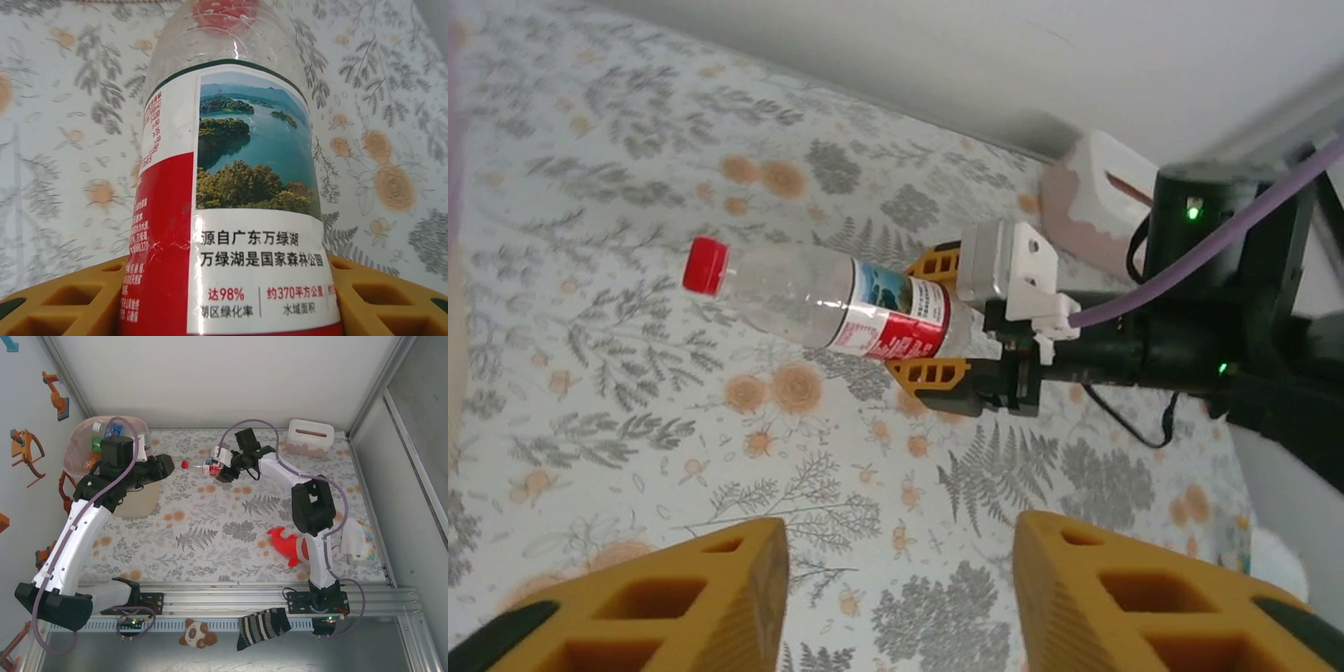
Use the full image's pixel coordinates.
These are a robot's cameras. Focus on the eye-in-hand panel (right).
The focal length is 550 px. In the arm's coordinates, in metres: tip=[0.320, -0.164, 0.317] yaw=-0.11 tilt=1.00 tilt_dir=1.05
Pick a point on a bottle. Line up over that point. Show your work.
Bottle: at (819, 302)
Spot straight below the gripper: (642, 581)
Error right in the picture ≈ 0.050 m
Error up in the picture ≈ 0.138 m
Picture right, in the arm's axes = (cos(yaw), sin(yaw)) = (cos(-0.11), sin(-0.11)) = (0.994, -0.110)
Picture up, in the arm's axes = (-sin(yaw), cos(yaw)) = (0.110, 0.994)
Move = error right × picture right + error up × picture up = 0.050 × (0.994, -0.110) + 0.138 × (0.110, 0.994) = (0.065, 0.132) m
Target = tip + move = (0.320, -0.164) + (0.065, 0.132) = (0.385, -0.032) m
Length of the move = √(0.065² + 0.132²) = 0.147 m
Lined up before the move (within 0.02 m)? 0.147 ≥ 0.02, so no
